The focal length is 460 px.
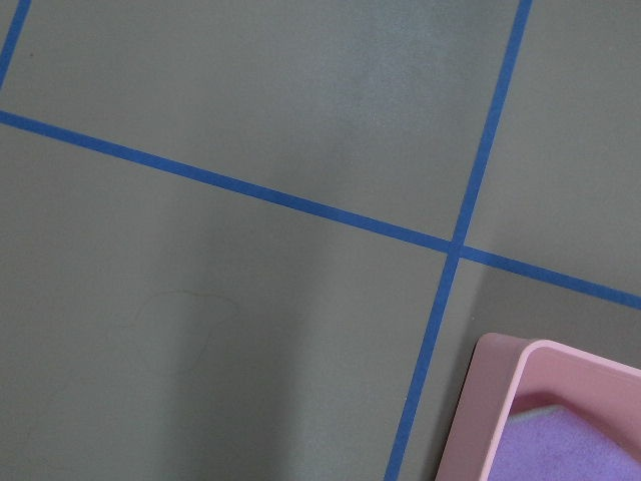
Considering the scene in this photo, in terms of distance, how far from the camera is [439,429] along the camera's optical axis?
0.36m

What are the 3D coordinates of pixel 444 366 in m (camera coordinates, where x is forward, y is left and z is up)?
(0.368, -0.097, -0.101)

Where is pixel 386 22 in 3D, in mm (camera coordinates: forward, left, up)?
(384, -53, 180)

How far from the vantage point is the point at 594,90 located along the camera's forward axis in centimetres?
37.8

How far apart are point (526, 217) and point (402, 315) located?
0.13 m

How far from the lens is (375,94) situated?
0.38 m

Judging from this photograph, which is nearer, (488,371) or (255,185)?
(488,371)

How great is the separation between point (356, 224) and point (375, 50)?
146 mm

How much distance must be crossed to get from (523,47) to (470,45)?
0.143 ft

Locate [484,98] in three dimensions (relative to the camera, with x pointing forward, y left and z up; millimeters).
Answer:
(379, -133, 115)

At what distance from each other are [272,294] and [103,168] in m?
0.17

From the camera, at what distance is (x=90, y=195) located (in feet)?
1.25

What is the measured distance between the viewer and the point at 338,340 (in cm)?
37.0

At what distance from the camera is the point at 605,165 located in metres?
0.37

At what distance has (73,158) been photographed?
15.06 inches

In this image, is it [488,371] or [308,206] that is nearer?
[488,371]

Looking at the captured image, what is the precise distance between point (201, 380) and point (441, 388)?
0.19 m

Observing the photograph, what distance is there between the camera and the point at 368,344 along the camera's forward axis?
369 millimetres

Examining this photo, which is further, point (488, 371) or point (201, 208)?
point (201, 208)

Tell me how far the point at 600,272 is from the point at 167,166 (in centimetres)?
36.0

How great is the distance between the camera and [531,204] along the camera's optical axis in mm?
373
